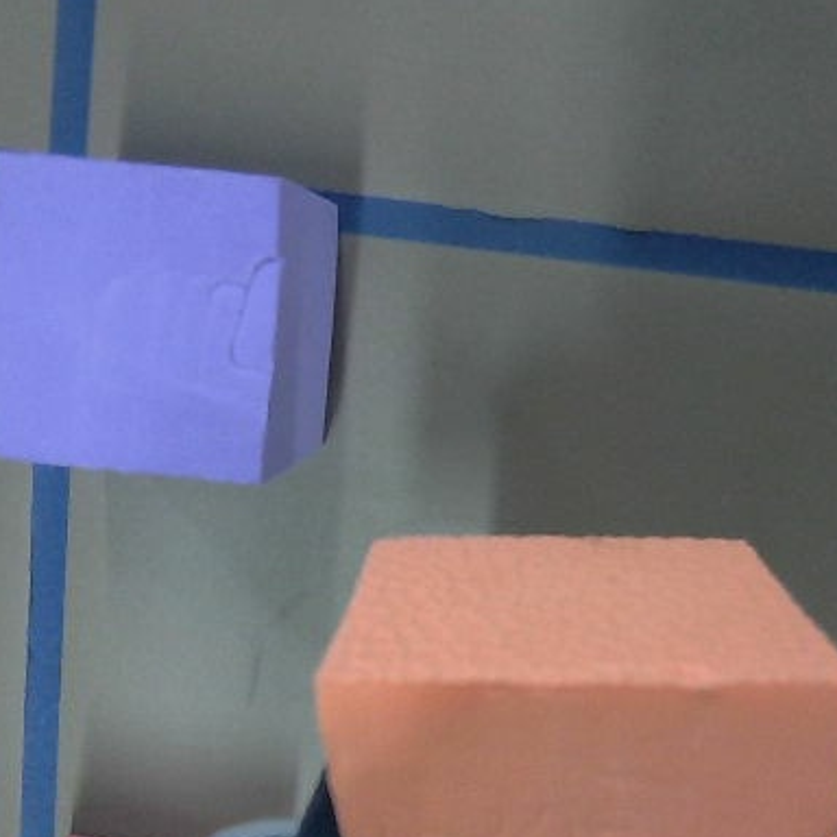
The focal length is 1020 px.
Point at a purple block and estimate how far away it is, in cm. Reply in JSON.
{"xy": [160, 295], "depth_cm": 20.4}
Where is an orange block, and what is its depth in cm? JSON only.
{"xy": [591, 742], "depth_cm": 10.7}
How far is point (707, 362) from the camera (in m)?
0.260
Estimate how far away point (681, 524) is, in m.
0.267
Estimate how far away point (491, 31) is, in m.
0.249
